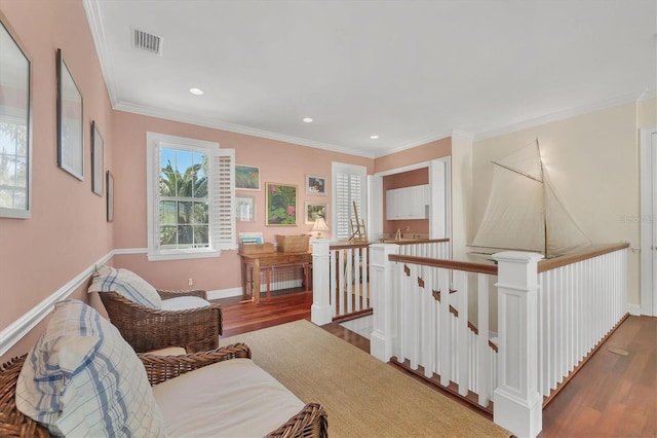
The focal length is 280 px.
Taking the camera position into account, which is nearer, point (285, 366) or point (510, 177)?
point (285, 366)

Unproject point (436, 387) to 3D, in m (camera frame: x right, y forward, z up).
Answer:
(0.80, 2.03, -1.23)

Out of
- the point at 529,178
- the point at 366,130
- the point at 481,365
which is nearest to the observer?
the point at 481,365

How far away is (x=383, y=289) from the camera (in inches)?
96.2

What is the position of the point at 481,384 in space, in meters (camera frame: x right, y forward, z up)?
(1.00, 1.79, -1.07)

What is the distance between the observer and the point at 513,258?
1.56 metres

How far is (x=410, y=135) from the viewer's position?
4.96 metres

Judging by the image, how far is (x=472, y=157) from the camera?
4.99m

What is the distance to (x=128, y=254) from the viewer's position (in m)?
3.69

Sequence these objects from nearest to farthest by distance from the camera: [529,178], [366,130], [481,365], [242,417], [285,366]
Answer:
[242,417], [481,365], [285,366], [529,178], [366,130]

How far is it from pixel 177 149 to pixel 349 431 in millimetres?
4098

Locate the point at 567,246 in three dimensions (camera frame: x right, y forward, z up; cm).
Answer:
(301, 348, -34)

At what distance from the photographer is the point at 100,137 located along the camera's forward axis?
8.27 ft

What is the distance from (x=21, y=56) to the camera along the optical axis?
94 cm

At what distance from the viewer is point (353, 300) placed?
4012 mm

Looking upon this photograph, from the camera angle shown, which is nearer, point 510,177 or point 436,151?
point 510,177

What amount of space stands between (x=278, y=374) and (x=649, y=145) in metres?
4.89

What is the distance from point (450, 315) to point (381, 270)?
0.65 meters

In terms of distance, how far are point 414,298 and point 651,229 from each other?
3.38m

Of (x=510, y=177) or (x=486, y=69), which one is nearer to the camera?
(x=486, y=69)

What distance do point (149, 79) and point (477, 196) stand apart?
512cm

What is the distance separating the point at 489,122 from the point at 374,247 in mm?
3325

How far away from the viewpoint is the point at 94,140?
224 centimetres
